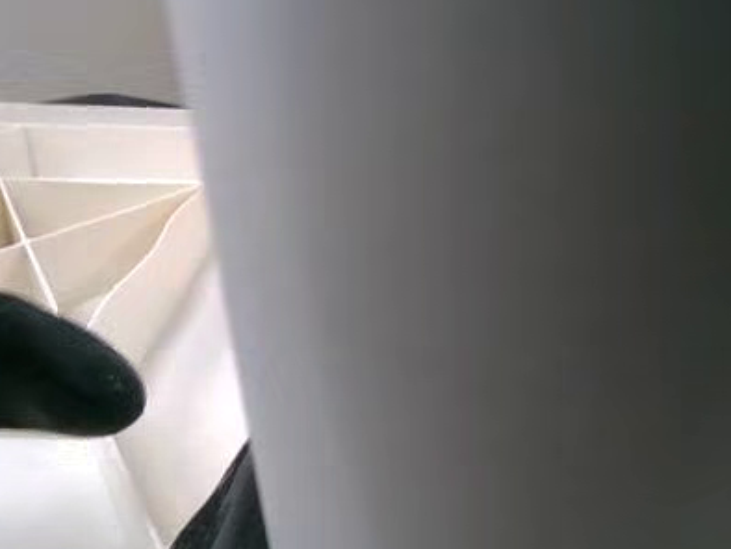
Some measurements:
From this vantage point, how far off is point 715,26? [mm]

45 mm.

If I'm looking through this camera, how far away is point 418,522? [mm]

61 mm.

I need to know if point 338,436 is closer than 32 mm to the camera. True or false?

False.

